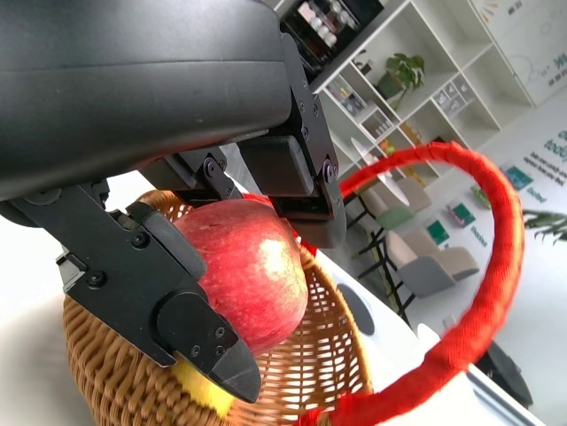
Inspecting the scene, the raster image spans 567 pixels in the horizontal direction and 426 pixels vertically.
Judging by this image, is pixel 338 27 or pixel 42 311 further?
pixel 338 27

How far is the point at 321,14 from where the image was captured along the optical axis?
3468mm

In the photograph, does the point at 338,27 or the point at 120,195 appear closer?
the point at 120,195

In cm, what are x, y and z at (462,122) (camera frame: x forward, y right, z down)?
(372.5, 185.5, -97.1)

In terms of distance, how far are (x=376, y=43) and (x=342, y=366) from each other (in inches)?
151.48

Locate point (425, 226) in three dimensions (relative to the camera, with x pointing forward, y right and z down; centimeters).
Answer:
(361.6, 141.8, 14.2)

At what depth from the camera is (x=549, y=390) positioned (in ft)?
7.177

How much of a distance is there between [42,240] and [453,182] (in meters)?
3.920

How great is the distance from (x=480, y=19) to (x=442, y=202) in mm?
1689

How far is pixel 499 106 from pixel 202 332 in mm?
4284

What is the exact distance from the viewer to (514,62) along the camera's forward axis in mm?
3180

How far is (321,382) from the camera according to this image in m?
0.250

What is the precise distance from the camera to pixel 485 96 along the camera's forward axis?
140.04 inches

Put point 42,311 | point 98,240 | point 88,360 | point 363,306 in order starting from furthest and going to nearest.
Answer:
point 363,306, point 42,311, point 88,360, point 98,240

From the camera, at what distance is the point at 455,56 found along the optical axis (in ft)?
11.101

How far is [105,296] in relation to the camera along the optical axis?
80 mm

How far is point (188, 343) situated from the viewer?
92mm

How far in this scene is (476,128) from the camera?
371.4cm

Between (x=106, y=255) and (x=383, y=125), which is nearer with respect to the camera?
(x=106, y=255)

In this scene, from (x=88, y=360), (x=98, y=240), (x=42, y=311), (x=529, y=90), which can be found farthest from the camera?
(x=529, y=90)

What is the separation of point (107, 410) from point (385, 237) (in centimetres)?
290.4

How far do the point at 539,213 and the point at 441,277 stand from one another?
0.949 meters

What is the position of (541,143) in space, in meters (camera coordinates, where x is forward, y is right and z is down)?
(3.120, 2.276, -0.625)
